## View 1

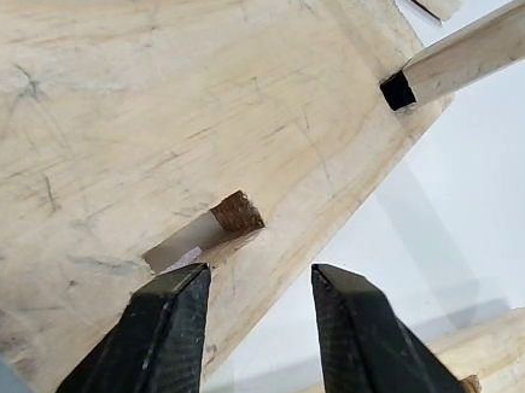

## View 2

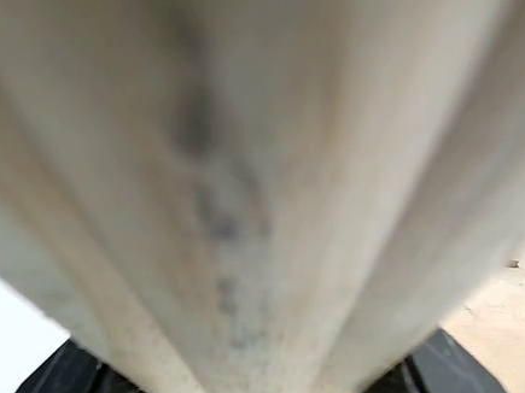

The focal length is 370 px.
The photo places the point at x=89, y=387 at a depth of 6 cm.
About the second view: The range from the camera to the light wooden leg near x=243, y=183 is 4 cm.
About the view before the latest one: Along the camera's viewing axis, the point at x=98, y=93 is 11 cm out.
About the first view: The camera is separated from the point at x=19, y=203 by 9 cm.
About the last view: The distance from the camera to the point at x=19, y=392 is 6 cm.
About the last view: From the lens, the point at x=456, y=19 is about 3 cm away.
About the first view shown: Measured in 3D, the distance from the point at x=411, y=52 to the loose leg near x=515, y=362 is 17 cm.
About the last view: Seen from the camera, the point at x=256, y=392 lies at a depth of 6 cm.
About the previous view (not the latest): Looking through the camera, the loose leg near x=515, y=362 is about 17 cm away.
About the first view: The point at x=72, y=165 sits 10 cm from the camera.
